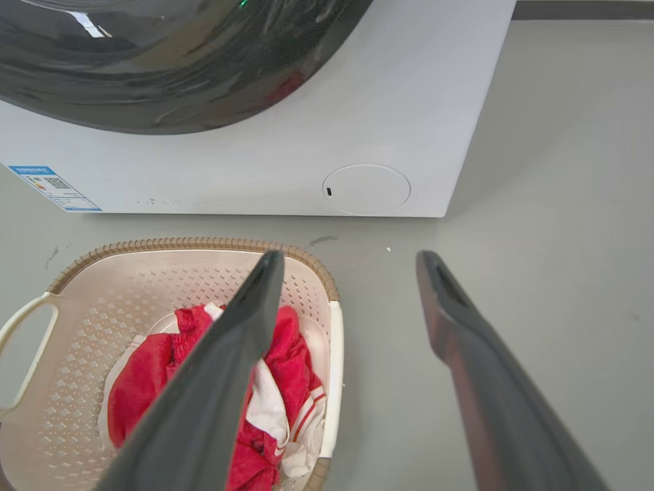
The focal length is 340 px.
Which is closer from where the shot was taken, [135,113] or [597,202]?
[135,113]

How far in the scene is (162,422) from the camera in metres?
0.068

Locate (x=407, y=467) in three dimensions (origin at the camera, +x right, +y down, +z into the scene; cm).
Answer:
(8.5, 23.7, 35.4)

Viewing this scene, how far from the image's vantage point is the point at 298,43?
0.788 feet

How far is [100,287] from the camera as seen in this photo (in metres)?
0.393

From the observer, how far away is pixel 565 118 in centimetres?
56.7

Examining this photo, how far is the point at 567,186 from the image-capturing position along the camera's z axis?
496mm

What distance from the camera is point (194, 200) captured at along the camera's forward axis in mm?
510

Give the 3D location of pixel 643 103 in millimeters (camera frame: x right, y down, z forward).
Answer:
(571, -257, 561)

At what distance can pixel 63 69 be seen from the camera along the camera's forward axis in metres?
0.296

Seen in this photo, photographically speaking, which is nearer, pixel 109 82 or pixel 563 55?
pixel 109 82

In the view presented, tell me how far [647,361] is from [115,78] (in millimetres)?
623

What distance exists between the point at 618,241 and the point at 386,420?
0.396m

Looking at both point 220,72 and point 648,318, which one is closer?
point 220,72

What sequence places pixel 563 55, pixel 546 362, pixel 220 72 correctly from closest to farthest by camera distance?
pixel 220 72
pixel 546 362
pixel 563 55

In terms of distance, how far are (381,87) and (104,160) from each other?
0.369 metres

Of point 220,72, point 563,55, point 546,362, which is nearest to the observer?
point 220,72

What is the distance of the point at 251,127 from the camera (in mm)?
367

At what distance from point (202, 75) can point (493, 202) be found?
42.5 centimetres

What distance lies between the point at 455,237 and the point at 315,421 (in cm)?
30.6

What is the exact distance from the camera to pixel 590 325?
0.392 meters

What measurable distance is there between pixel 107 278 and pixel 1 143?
0.805 ft

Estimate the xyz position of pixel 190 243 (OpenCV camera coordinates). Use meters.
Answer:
(-0.143, -0.002, 0.361)
